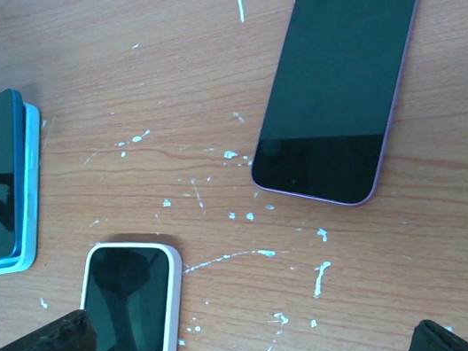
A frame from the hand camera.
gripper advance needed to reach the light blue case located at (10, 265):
15.8 centimetres
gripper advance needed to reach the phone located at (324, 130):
12.2 centimetres
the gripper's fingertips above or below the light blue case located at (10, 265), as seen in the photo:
Below
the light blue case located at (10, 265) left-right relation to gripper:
Left
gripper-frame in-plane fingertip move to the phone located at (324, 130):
3.9 centimetres right and 2.3 centimetres up
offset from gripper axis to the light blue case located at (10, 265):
20.1 centimetres left and 9.8 centimetres down
